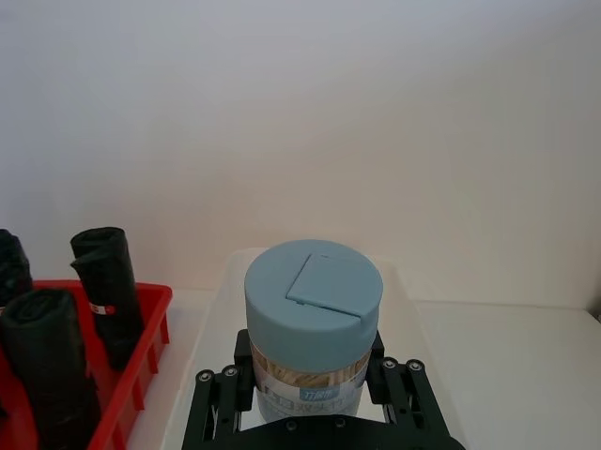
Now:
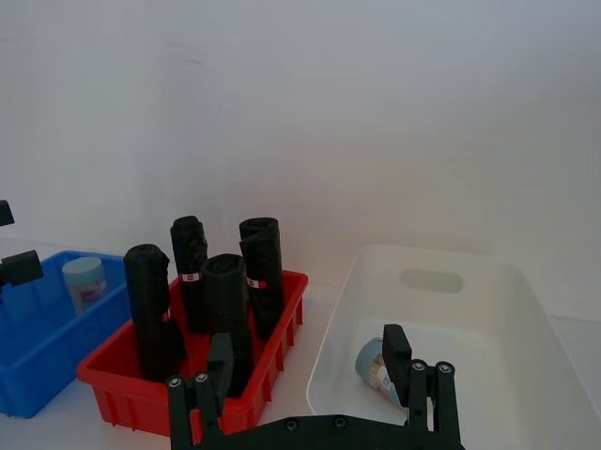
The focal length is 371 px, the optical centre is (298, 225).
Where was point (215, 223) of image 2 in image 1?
[52, 226]
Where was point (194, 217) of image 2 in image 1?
[5, 232]
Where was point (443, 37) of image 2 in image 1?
[313, 16]
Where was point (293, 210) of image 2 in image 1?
[152, 208]
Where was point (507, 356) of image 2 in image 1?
hidden
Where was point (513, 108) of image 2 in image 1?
[383, 100]
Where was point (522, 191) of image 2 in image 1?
[392, 185]
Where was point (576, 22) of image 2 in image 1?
[437, 17]
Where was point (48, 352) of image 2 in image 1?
out of view
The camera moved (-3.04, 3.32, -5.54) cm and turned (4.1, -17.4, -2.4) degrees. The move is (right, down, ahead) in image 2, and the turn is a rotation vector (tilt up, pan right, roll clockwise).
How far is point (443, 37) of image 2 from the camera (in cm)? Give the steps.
In image 1: (313, 16)
Lens distortion: small
Without the rotation = (313, 16) rotated by (-4.1, 17.4, 2.4) degrees = (437, 41)
Disparity in x = 437 - 443 = -6 px, too small to triangulate
Depth ≈ 44.7 cm
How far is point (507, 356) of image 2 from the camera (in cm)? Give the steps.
In image 1: hidden, so can't triangulate
Depth ≈ 41.9 cm
